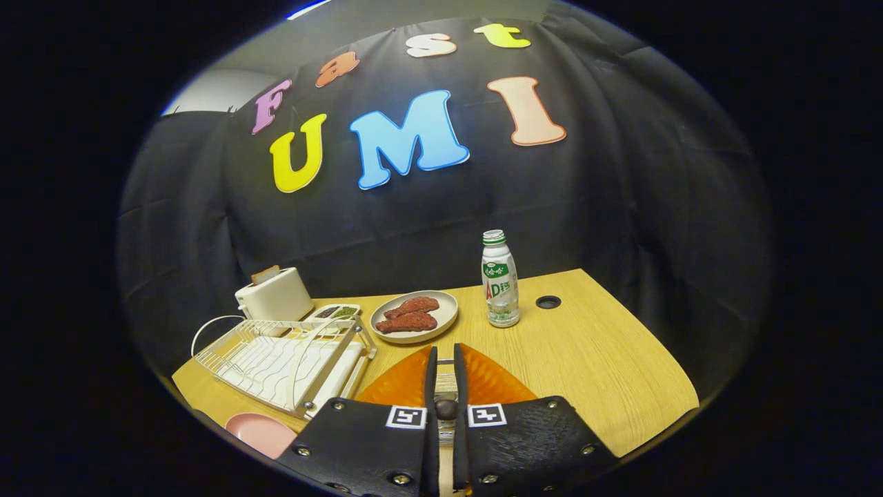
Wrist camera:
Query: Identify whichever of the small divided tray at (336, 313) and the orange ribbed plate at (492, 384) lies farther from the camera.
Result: The small divided tray is the farther one.
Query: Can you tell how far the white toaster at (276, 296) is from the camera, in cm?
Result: 47.8 centimeters from the camera.
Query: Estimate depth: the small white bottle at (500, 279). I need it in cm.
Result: I'd estimate 35.9 centimeters.
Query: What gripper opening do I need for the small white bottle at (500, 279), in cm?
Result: Just about 5.8 centimeters.
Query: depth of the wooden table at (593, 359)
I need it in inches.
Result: 9.5 inches from the camera.
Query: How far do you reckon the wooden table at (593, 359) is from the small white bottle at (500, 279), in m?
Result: Roughly 0.213 meters in a straight line.
